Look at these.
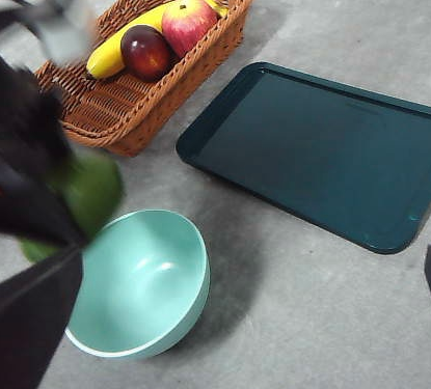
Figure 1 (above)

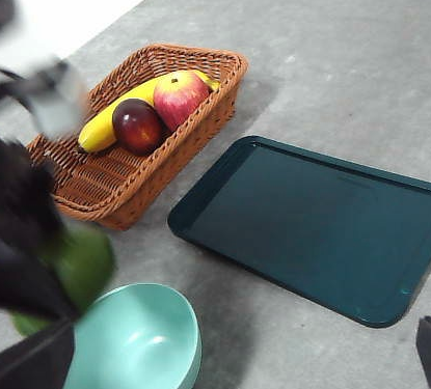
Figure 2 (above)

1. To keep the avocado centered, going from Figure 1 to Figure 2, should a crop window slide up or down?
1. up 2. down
2.
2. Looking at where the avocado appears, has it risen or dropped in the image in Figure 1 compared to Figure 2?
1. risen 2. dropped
1.
